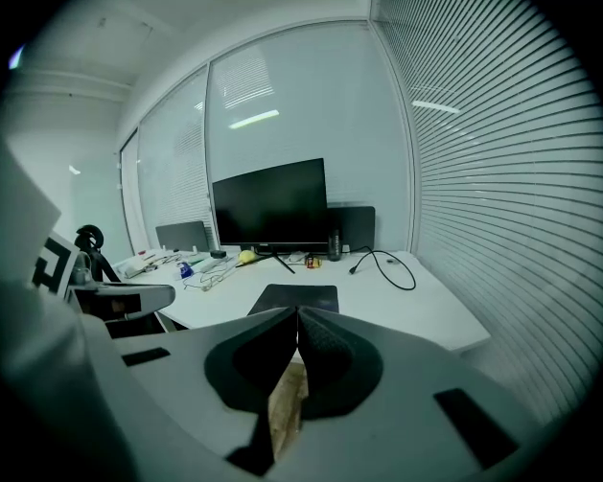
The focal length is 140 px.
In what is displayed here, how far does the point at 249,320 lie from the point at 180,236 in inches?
53.28

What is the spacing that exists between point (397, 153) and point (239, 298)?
0.982 metres

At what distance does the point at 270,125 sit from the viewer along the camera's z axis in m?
0.689

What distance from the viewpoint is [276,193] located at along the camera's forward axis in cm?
60.7

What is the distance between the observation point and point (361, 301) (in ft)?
1.337

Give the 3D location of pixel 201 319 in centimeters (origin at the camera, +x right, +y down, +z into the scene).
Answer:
(-30.4, 24.2, 35.7)

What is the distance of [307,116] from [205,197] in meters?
0.851

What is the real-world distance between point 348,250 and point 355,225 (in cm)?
13.6

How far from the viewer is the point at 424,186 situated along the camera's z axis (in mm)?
564

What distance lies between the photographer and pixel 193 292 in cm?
48.9

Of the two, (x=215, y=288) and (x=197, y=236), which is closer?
(x=215, y=288)

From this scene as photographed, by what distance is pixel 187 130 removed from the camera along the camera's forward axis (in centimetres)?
79.6

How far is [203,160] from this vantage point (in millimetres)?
813

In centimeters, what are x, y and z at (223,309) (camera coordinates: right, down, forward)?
(-24.9, 22.3, 40.5)

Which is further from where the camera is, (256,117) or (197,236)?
(197,236)

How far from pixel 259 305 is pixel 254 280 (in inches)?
6.49

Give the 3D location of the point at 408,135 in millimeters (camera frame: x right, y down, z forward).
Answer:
(559, -546, 545)

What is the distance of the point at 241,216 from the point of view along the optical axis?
2.248 ft

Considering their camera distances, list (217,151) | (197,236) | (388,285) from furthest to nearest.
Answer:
(197,236) → (217,151) → (388,285)

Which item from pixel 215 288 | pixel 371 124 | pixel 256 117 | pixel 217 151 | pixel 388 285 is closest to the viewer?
pixel 388 285

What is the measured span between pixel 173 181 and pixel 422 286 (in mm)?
1761

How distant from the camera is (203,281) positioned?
0.571m

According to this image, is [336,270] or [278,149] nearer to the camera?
[336,270]
